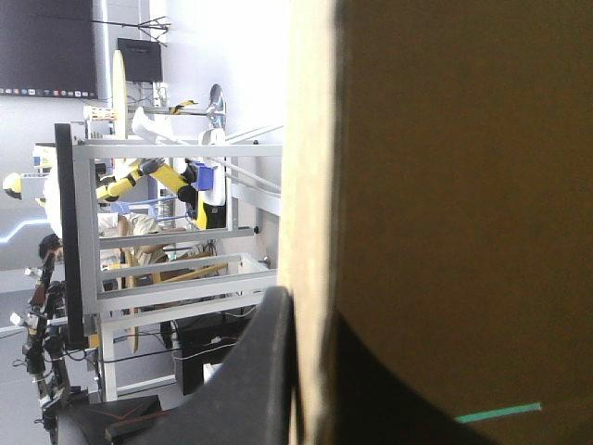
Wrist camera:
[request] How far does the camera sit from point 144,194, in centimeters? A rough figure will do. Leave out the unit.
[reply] 361
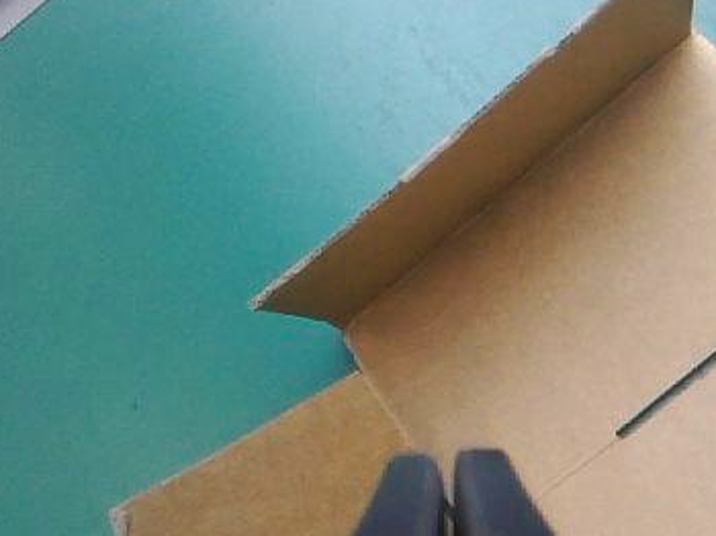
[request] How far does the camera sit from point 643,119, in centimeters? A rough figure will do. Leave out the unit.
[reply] 37
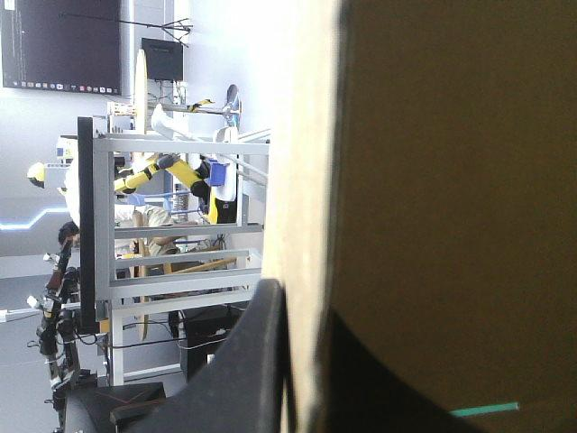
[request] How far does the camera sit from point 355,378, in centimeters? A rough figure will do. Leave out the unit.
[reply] 7
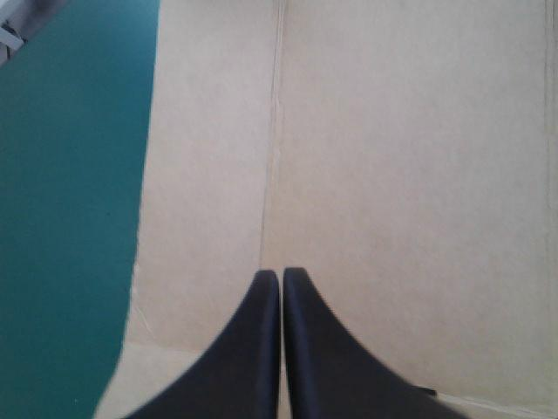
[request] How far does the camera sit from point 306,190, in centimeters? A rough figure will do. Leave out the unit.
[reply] 32
